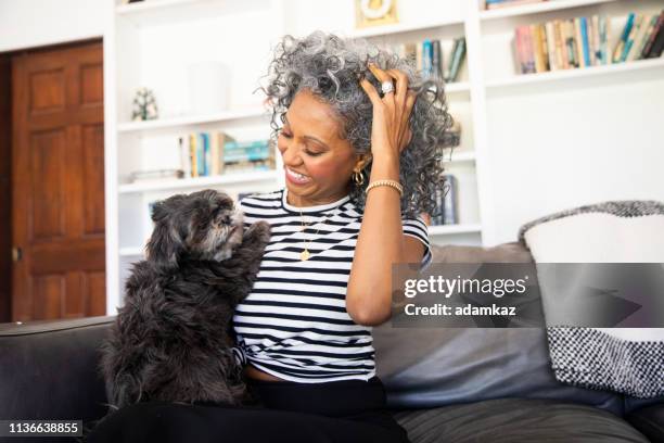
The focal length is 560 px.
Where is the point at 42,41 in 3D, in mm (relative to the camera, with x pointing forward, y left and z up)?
(3859, 2001, 1243)

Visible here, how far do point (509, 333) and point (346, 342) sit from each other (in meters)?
0.79

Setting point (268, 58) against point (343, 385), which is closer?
point (343, 385)

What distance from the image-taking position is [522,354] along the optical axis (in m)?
1.70

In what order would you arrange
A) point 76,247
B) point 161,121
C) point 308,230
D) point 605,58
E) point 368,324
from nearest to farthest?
1. point 368,324
2. point 308,230
3. point 605,58
4. point 161,121
5. point 76,247

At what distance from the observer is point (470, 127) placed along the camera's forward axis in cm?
313

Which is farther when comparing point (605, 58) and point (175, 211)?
point (605, 58)

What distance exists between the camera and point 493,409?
1.57 m

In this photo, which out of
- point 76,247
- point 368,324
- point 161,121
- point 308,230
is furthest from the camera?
point 76,247

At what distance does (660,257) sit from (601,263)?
160 mm

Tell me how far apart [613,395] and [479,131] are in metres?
1.51

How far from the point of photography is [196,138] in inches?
129

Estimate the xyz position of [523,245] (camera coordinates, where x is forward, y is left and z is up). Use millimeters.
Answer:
(1986, -682, -87)

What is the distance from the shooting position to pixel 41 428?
3.80 ft

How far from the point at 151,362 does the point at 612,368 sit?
1265mm

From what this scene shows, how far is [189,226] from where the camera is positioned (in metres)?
1.36

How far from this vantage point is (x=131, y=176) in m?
3.36

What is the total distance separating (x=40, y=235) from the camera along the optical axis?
397 centimetres

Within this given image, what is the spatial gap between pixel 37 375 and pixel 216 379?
1.27ft

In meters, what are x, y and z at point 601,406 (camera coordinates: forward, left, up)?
(1.65, -0.80, -0.55)

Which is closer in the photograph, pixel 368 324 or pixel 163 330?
pixel 368 324

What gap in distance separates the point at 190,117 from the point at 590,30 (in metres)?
2.19

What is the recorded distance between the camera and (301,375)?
3.74ft
